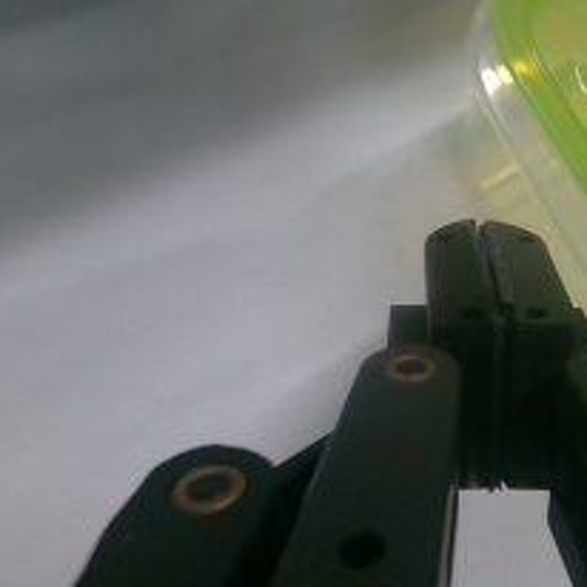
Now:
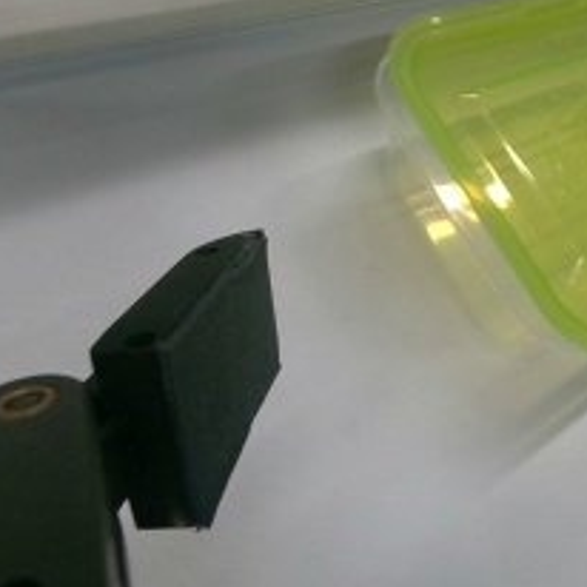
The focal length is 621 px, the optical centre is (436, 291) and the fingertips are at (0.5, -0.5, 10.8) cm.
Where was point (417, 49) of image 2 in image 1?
out of view
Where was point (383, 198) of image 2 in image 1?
[460, 197]
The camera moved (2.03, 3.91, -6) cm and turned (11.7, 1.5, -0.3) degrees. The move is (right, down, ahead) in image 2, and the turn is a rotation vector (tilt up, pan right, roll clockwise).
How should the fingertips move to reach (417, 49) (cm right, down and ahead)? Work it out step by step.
Match in image 1: out of view, so can't triangulate
Estimated depth ≈ 17.1 cm
Right of the camera = (x − centre x) × depth ÷ focal length = (417 − 436) × 17.1 ÷ 621 = -0.5 cm
Down from the camera = (y − centre y) × depth ÷ focal length = (49 − 291) × 17.1 ÷ 621 = -6.7 cm
Offset = (right, down, depth) − fingertips = (-0.5, -6.7, 17.1) − (0.5, -0.5, 10.8) = (-1.0, -6.2, 6.3) cm
Between the fingers? no
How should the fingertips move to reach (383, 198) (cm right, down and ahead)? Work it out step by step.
Match in image 1: (460, 197)
Lens distortion: small
Without the rotation = (460, 197) rotated by (-11.7, -1.5, 0.3) degrees = (444, 325)
Disparity in y = 325 − 198 = 127 px
Pixels from centre = 325 − 291 = 34 px
Depth = (focal length × move down − pixels from centre × move ahead) ÷ disparity = (621 × 3.91 − 34 × (-6)) ÷ 127 = (2428.11 − (-204)) ÷ 127 = 2632.11 ÷ 127 = 20.7 cm
Right of the camera = (x − centre x) × depth ÷ focal length = (383 − 436) × 20.7 ÷ 621 = -1.8 cm
Down from the camera = (y − centre y) × depth ÷ focal length = (198 − 291) × 20.7 ÷ 621 = -3.1 cm
Offset = (right, down, depth) − fingertips = (-1.8, -3.1, 20.7) − (0.5, -0.5, 10.8) = (-2.3, -2.6, 9.9) cm
Between the fingers? no
